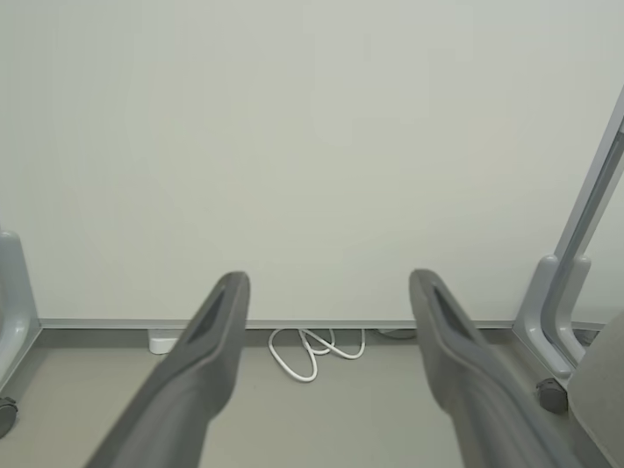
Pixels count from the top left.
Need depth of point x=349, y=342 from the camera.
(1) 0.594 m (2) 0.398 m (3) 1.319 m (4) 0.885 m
(4)
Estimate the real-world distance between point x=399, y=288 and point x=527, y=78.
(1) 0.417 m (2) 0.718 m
(1)
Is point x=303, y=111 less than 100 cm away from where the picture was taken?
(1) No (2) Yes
(2)
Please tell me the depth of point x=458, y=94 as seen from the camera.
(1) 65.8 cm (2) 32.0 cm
(1)
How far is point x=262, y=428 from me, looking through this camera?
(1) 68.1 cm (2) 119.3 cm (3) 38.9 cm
(1)
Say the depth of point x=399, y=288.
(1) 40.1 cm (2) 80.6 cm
(2)
